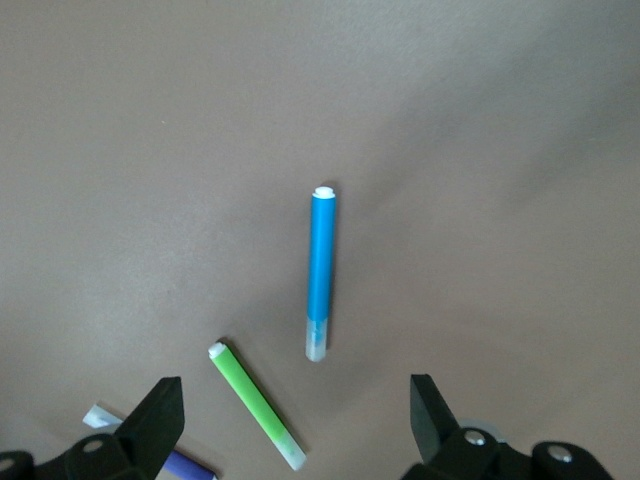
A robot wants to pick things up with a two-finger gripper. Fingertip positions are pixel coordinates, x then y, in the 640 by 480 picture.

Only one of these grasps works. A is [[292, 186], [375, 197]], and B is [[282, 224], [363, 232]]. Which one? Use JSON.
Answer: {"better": "B", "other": "off_balance"}

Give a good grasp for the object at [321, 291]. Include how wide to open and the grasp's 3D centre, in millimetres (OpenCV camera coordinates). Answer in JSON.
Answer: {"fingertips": [[294, 275], [345, 279]], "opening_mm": 38, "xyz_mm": [-2, 26, 286]}

